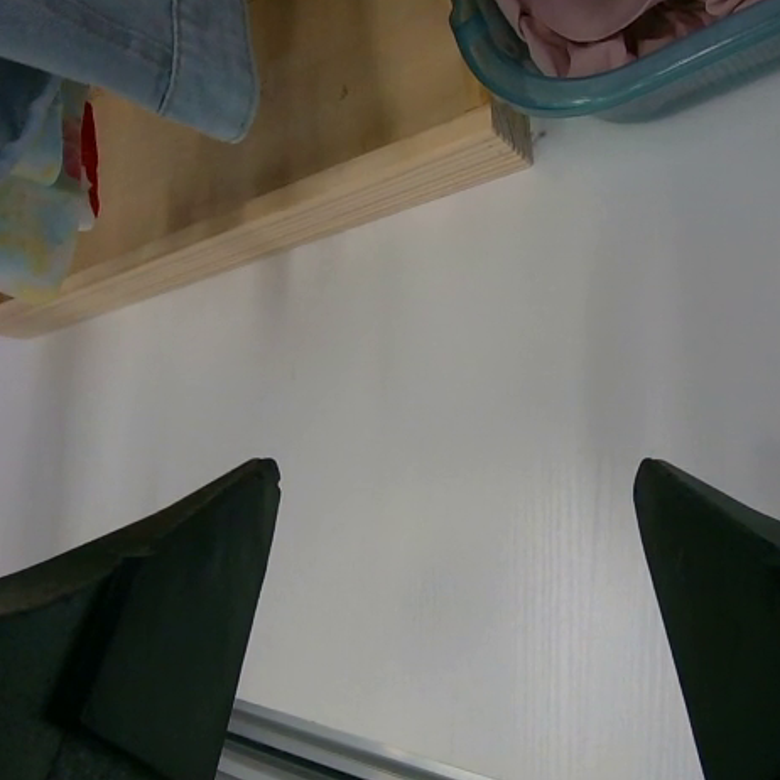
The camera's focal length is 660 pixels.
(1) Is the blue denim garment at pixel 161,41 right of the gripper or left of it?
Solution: Left
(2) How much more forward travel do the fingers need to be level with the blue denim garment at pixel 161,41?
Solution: 21.6 cm
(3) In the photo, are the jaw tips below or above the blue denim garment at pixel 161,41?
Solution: Below
